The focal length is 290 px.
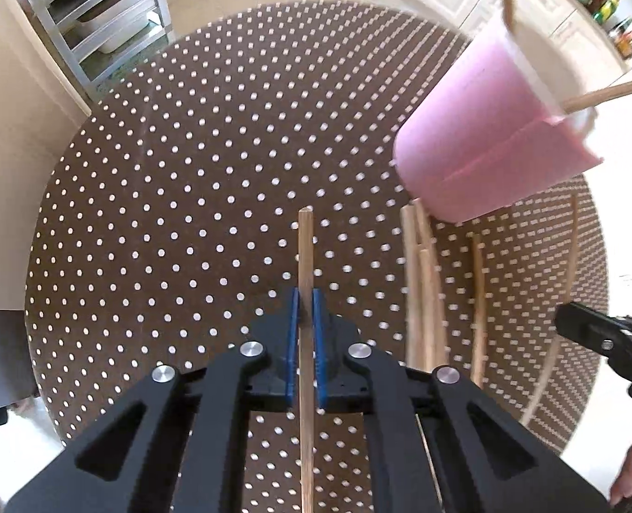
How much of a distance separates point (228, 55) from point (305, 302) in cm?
15.4

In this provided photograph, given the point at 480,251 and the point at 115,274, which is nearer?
the point at 115,274

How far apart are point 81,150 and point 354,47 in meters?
0.192

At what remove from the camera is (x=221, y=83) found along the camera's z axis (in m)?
0.137

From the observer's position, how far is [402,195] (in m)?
0.153

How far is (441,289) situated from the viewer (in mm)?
151

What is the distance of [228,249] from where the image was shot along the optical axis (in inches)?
5.06

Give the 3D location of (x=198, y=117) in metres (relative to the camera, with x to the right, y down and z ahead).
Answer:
(-0.064, -0.074, 0.132)

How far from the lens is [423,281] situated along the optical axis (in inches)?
5.80

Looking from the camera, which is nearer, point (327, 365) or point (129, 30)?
point (327, 365)

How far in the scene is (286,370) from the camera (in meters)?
0.079

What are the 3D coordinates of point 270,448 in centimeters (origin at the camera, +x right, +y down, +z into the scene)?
(-2.2, 9.9, 12.1)

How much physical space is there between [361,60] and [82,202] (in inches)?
7.66

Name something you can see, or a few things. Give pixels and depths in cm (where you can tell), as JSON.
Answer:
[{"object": "pink cup", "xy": [483, 143]}, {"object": "metal shelf rack", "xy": [95, 9]}, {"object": "round dotted table", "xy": [210, 169], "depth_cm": 13.0}]

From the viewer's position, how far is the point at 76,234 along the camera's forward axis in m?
0.112

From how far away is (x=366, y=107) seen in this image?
0.152 m

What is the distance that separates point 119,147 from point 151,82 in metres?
0.046

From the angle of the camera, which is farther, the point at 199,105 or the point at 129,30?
the point at 129,30
